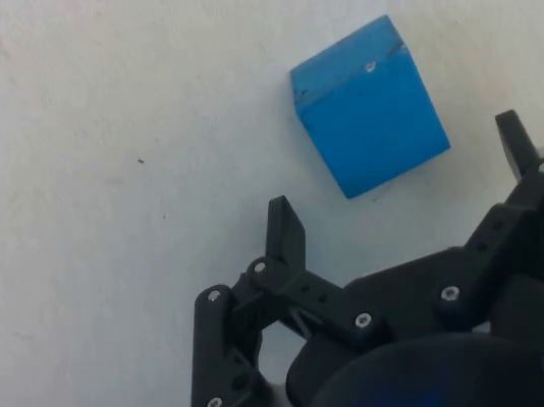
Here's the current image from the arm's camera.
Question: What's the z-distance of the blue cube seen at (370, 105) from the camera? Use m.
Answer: 0.248 m

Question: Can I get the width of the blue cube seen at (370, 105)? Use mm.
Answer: 49 mm

